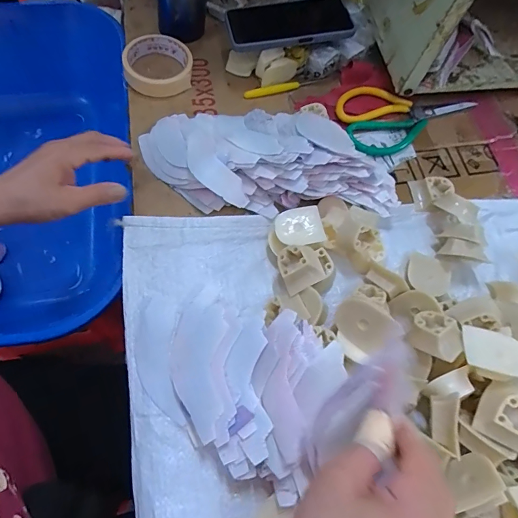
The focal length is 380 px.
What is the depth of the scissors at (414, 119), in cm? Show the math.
Edge pixels: (352, 88), (473, 107)
Actual size across the view ≈ 16.6 cm
Apparent size = √((473 - 352)² + (107 - 88)²) = 122 px
Depth = focal length × actual size / apparent size = 380 × 16.6 / 122 = 51.7 cm
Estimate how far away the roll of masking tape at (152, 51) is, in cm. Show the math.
Edge pixels: (122, 65), (192, 65)
Actual size across the view ≈ 9.6 cm
Apparent size = 192 - 122 = 70 px
Depth = focal length × actual size / apparent size = 380 × 9.6 / 70 = 52.1 cm
